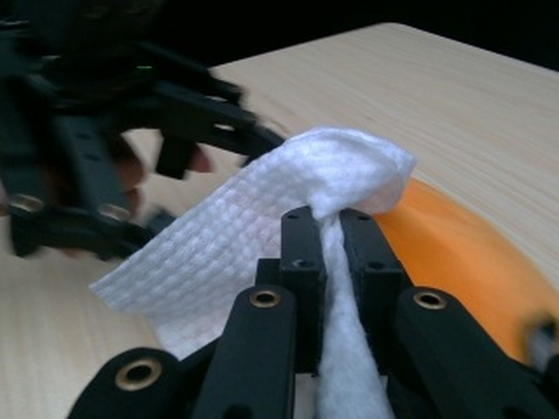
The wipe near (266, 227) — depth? Approx. 11.7 centimeters
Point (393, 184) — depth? Approx. 12.8 centimeters
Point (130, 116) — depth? Approx. 16.6 centimeters
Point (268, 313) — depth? Approx. 6.5 centimeters
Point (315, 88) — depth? Approx. 44.0 centimeters
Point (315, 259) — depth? Approx. 7.8 centimeters
